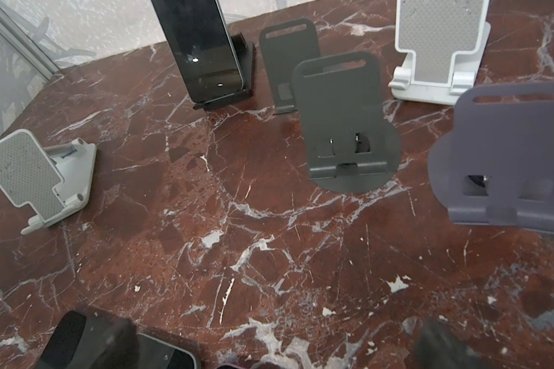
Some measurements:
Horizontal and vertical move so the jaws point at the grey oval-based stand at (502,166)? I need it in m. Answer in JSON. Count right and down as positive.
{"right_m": 0.13, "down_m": -0.01}
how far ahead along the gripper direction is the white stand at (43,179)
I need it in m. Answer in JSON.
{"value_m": 0.24}
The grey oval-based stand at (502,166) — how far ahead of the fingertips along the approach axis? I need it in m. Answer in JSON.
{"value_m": 0.09}
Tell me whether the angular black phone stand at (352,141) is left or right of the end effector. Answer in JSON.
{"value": "right"}
